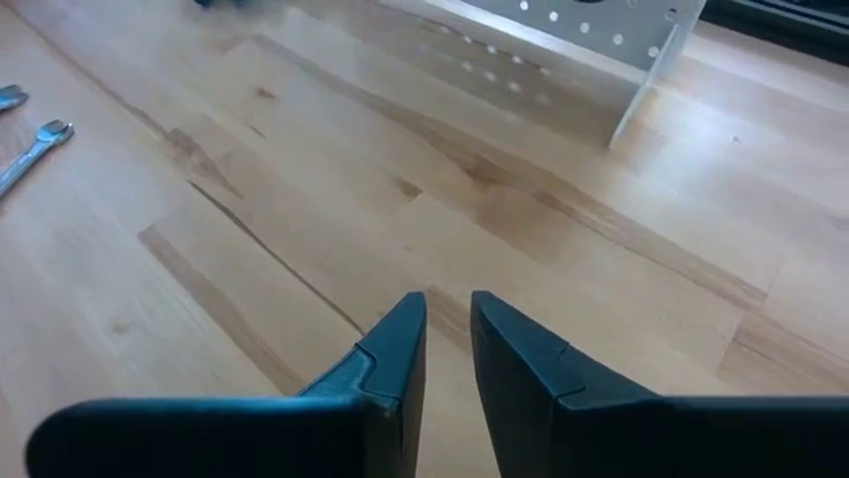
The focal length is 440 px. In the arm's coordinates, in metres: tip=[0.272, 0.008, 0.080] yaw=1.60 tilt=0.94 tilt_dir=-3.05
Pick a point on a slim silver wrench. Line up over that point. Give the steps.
Slim silver wrench: pixel (55, 133)
Where the gripper would land: (463, 400)
Error right in the picture ~ -0.279 m
Error up in the picture ~ 0.179 m
Picture right, in the arm's axes = (cos(yaw), sin(yaw)) = (cos(1.60), sin(1.60)) = (-0.029, 1.000)
Picture up, in the arm's axes = (-sin(yaw), cos(yaw)) = (-1.000, -0.029)
Move = error right * picture right + error up * picture up = -0.279 * (-0.029, 1.000) + 0.179 * (-1.000, -0.029) = (-0.171, -0.284) m
New position = tip + move = (0.272, 0.008) + (-0.171, -0.284) = (0.101, -0.276) m
Distance to move = sqrt((-0.171)**2 + (-0.284)**2) = 0.332 m
Already lined up (within 0.02 m)? 0.332 >= 0.02, so no
